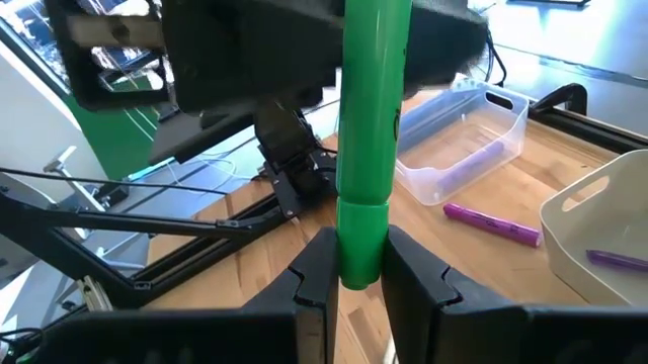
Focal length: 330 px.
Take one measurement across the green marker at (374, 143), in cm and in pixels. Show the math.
Real span ≈ 1.5 cm
Endpoints: (338, 140), (395, 146)
Apparent span = sqrt((395 - 338)^2 + (146 - 140)^2) = 57 px
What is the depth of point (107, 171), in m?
3.142
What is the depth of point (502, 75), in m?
2.112
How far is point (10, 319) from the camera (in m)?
2.293
